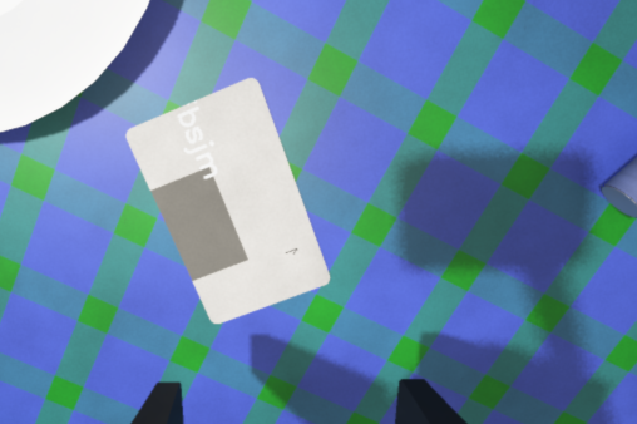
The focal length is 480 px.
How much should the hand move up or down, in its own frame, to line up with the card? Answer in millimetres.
up by 51

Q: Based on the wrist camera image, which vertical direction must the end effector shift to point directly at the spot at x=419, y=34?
up

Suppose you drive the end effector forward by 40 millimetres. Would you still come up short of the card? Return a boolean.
True

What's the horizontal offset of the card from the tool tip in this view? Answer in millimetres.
left by 20

